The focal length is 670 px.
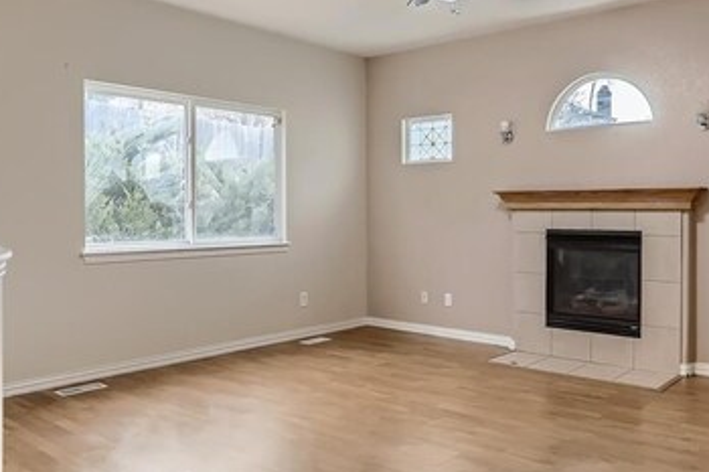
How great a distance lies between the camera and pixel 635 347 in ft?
16.3

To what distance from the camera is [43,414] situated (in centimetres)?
409

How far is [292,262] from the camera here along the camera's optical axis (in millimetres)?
6264

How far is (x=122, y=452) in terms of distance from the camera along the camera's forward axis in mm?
3424

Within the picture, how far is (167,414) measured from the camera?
4029mm

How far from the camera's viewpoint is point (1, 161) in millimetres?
4399

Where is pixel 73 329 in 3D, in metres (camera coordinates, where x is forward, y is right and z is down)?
(4.78, -1.93, 0.63)

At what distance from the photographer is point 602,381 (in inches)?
183

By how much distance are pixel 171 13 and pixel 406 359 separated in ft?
10.8

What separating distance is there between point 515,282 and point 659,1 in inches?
98.0

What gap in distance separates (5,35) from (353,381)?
3.24m

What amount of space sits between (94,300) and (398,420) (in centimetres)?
239

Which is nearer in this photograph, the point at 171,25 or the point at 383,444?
the point at 383,444

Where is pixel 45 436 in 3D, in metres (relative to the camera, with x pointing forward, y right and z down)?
(3.69, -1.62, 1.05)

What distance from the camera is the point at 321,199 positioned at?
651 centimetres

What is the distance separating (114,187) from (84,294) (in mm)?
818

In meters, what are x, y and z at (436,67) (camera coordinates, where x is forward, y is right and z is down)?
(6.28, 0.79, -1.61)

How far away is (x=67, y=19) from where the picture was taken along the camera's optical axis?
4656 millimetres

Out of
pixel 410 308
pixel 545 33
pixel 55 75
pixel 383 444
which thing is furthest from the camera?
pixel 410 308

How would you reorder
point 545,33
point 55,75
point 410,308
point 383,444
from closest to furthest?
1. point 383,444
2. point 55,75
3. point 545,33
4. point 410,308

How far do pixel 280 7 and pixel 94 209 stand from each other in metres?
2.06

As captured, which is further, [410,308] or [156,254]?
[410,308]
